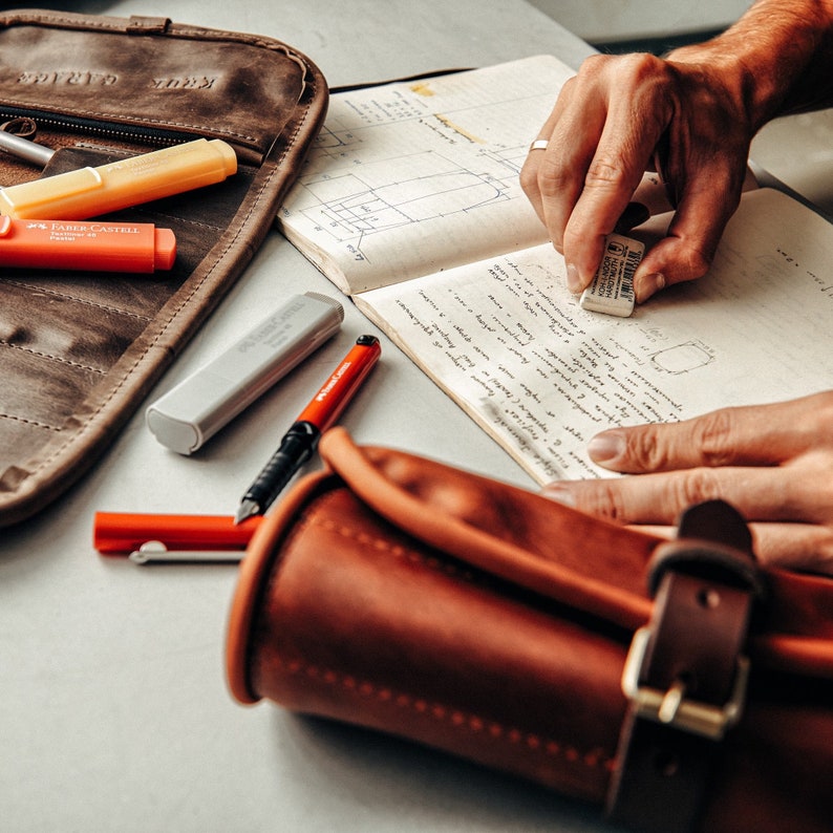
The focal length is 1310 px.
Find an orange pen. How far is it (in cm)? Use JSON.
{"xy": [311, 426], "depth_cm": 55.6}
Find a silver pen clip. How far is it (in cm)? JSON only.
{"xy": [182, 555], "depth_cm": 51.6}
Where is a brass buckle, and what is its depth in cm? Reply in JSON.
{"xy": [677, 700], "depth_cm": 40.8}
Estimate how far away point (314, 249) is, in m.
0.673
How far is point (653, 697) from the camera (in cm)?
40.9
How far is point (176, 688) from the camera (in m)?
0.478
